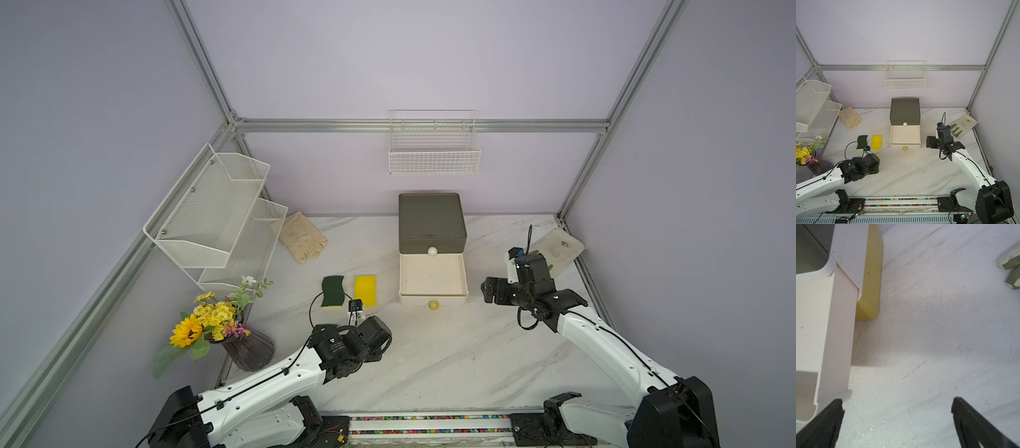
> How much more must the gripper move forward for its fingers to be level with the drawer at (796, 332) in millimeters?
123 millimeters
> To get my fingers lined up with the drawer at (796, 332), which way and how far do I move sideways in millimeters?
left by 167 millimeters
